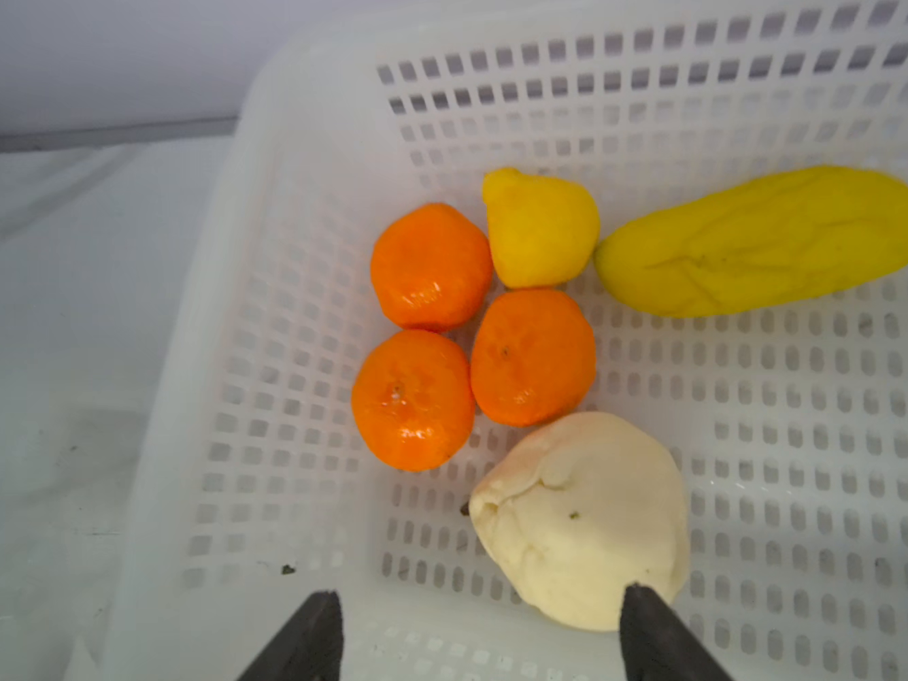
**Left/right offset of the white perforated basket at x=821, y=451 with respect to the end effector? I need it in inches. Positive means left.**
-5.9

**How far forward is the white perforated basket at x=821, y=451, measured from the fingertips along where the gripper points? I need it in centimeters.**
9.3

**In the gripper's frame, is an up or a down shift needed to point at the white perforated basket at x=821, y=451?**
down

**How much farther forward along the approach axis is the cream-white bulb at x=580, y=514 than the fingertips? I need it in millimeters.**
47

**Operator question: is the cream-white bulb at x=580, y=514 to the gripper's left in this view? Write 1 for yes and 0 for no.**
0

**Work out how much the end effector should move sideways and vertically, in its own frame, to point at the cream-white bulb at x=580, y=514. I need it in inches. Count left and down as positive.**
-1.4, 0.9

